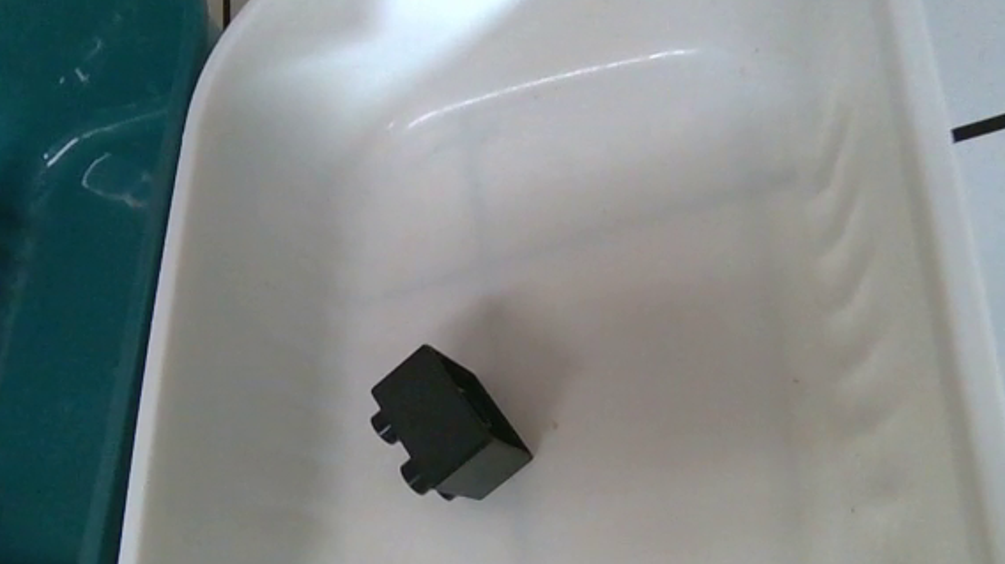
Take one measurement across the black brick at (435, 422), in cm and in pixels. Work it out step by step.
True size ≈ 4.1 cm
Edge pixels: (396, 368), (488, 494)
Size in the image = sqrt((488 - 396)^2 + (494 - 368)^2) = 156 px
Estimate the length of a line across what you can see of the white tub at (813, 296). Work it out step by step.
True size ≈ 16.4 cm
Edge pixels: (147, 365), (995, 365)
Size in the image = 995 - 147 = 848 px
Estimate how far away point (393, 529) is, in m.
0.198
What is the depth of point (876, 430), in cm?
14.2
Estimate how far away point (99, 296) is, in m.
0.274
